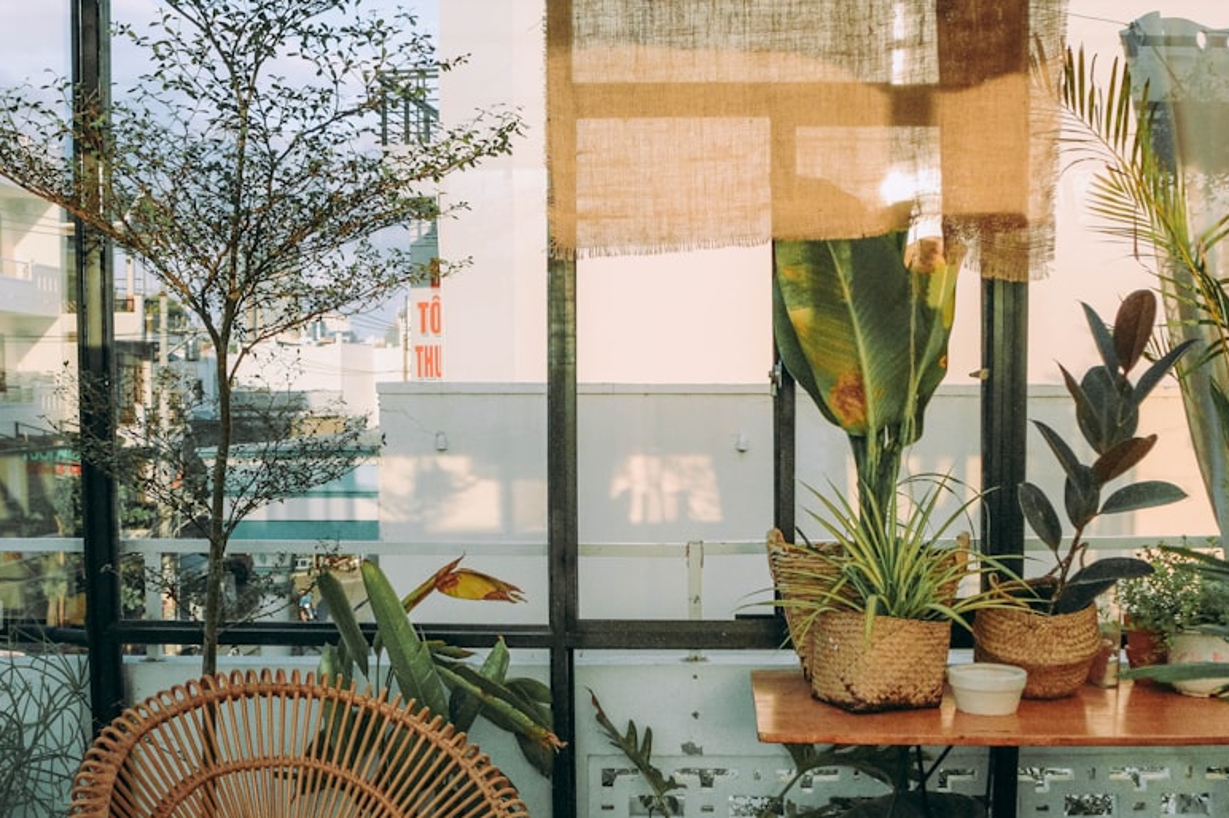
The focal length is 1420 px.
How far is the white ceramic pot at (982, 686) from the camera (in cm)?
289.3
